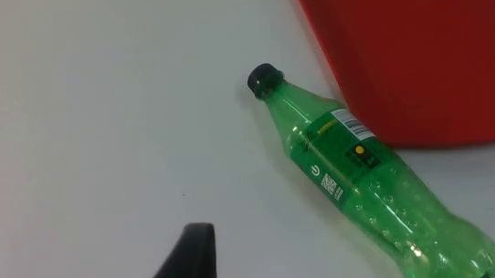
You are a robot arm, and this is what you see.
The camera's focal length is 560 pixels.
6 centimetres: is the black cap wider than that? Write 1 for yes and 0 for no.
0
Where along the depth axis is the bottle, counting from the camera? A rough figure will do.
around 36 centimetres
Give me the direct distance from the black cap near (266, 77) to the bottle near (447, 259). A rough figure will do.
around 20 centimetres
